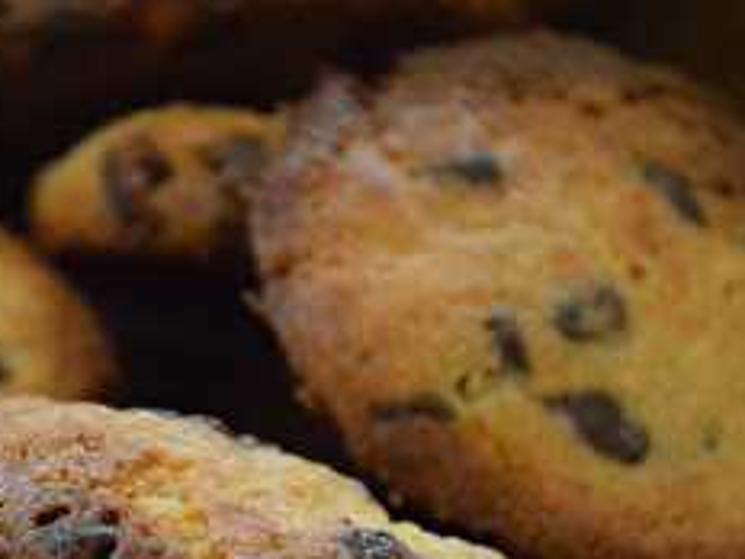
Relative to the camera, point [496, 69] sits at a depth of 32.0 centimetres.
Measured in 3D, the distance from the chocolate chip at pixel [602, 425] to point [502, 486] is 1.4 centimetres.
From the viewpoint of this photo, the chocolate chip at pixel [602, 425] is 29.1 centimetres away.
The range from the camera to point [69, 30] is 31.6 centimetres.
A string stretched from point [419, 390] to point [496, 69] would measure 5.0 centimetres.
